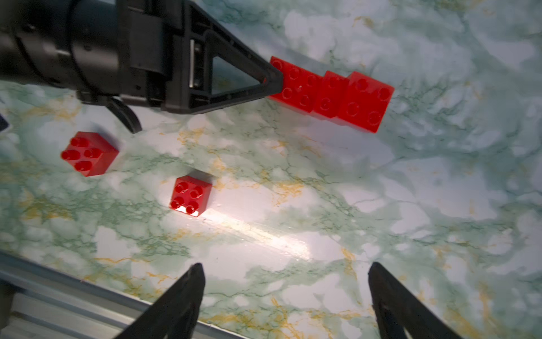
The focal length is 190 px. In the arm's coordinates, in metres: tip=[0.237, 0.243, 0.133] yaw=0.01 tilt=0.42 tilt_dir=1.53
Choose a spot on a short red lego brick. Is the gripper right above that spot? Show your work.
Short red lego brick: at (89, 153)
Where the gripper would land: (277, 209)
Gap right in the picture ~ -0.190 m
Gap up in the picture ~ 0.059 m
Picture right, in the arm's axes = (cos(yaw), sin(yaw)) = (cos(0.01), sin(0.01)) = (1.000, 0.010)
Picture up, in the arm's axes = (-sin(yaw), cos(yaw)) = (-0.010, 1.000)
Move = gap right * picture right + gap up * picture up = -0.190 * (1.000, 0.010) + 0.059 * (-0.010, 1.000) = (-0.191, 0.057) m
New position = tip + move = (0.237, 0.243) + (-0.191, 0.057) = (0.046, 0.300) m
Distance to move = sqrt((-0.191)**2 + 0.057**2) = 0.199 m
Lined up (within 0.02 m)? 0.199 >= 0.02, so no
